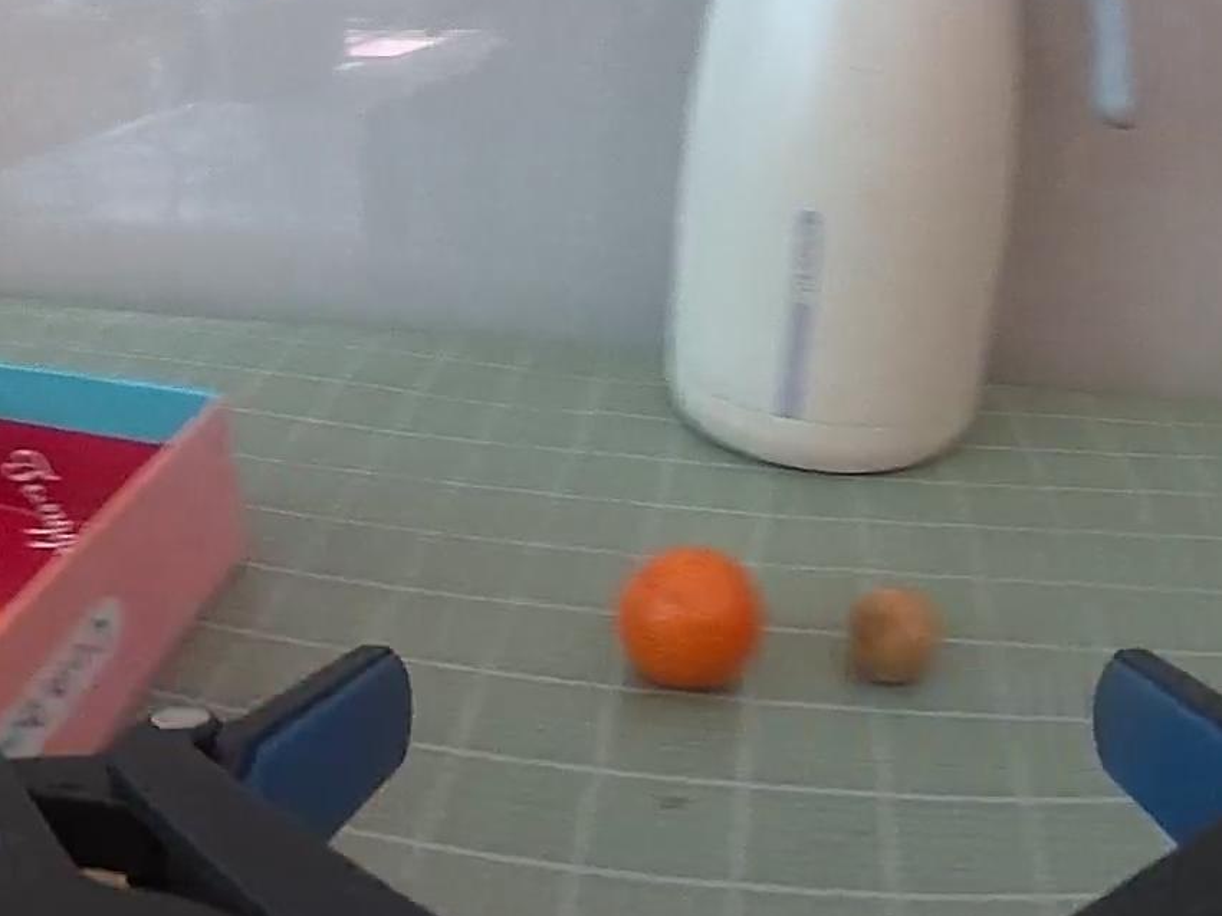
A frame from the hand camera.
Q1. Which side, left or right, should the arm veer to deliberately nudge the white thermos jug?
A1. right

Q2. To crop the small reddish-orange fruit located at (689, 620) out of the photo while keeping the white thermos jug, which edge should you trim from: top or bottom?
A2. bottom

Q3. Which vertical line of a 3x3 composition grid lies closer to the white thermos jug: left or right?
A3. right

